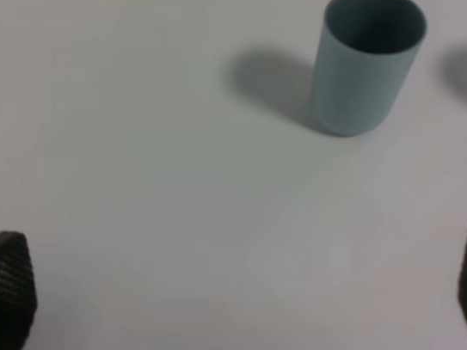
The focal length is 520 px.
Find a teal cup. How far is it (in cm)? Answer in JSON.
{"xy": [374, 29], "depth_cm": 38.9}
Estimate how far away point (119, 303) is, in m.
0.340
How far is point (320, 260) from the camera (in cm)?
35.5
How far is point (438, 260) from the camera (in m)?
0.352
